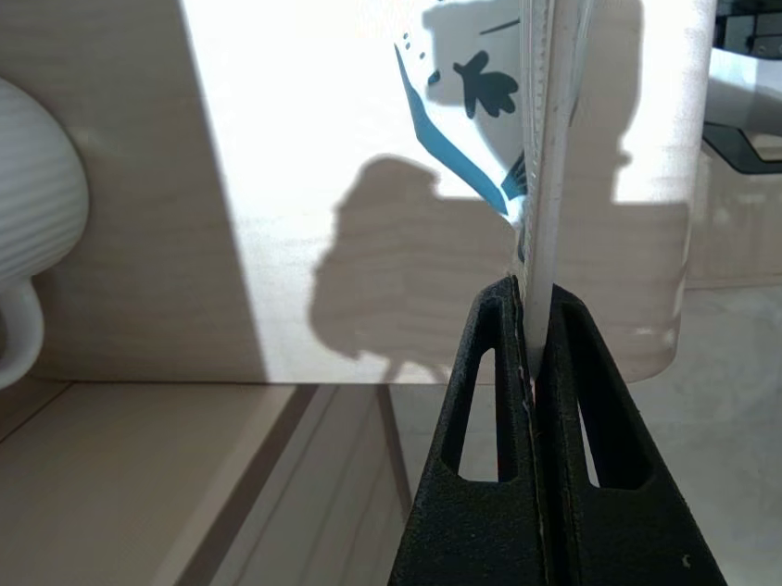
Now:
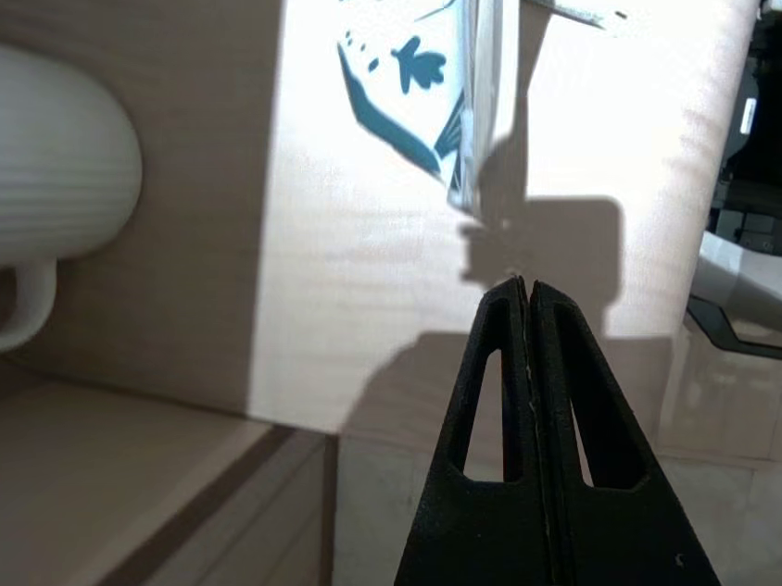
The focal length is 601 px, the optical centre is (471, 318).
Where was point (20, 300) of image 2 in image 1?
[10, 328]
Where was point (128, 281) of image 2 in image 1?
[110, 279]
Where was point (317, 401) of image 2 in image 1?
[331, 357]
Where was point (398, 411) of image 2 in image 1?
[414, 351]
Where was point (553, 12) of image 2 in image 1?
out of view
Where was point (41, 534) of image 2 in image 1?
[102, 562]
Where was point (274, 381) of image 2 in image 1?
[284, 347]
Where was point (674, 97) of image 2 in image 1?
out of view
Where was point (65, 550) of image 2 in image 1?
[128, 573]
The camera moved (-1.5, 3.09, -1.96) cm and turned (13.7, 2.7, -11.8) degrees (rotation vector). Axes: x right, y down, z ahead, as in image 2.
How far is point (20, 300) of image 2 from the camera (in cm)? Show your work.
Match in image 1: (10, 328)
Lens distortion: small
Corrected for the turn = (10, 328) rotated by (-13.7, -2.7, 11.8) degrees = (-50, 373)
Shift in y = 373 - 300 = 73 px
Pixels from centre = 373 - 318 = 55 px
Depth = (focal length × move down - pixels from centre × move ahead) / shift = (601 × 3.09 - 55 × (-1.96)) / 73 = (1857.09 - (-107.8)) / 73 = 1964.89 / 73 = 26.9 cm
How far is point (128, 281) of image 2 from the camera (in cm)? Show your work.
Match in image 1: (110, 279)
Lens distortion: small
Corrected for the turn = (110, 279) rotated by (-13.7, -2.7, 11.8) degrees = (72, 345)
Shift in y = 345 - 281 = 64 px
Pixels from centre = 345 - 318 = 27 px
Depth = (focal length × move down - pixels from centre × move ahead) / shift = (601 × 3.09 - 27 × (-1.96)) / 64 = (1857.09 - (-52.92)) / 64 = 1910.01 / 64 = 29.8 cm
